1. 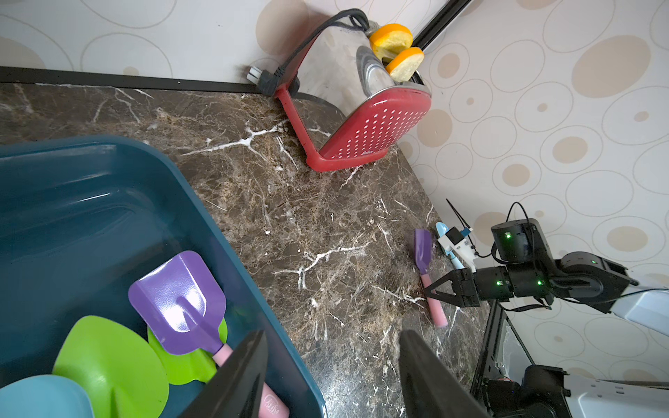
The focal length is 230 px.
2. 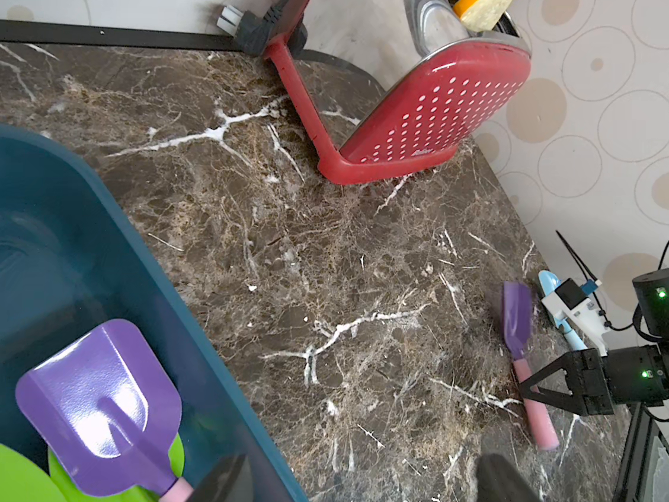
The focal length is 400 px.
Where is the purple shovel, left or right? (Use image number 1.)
left

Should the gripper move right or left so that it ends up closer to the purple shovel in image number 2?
left

